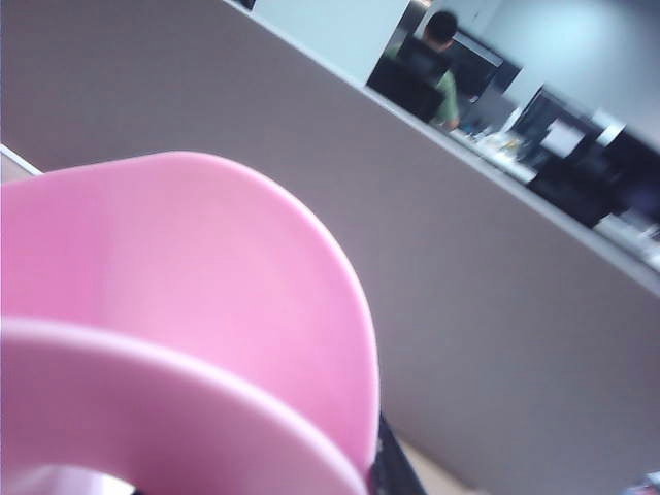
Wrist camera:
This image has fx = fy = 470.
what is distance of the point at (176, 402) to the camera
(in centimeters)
7.4 cm.

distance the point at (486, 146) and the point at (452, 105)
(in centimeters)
78.6 cm.

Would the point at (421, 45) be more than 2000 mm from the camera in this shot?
Yes.

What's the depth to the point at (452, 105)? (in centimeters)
273.1 cm.

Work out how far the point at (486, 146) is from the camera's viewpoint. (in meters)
3.394 m.

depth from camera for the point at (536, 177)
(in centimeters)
301.1 cm.

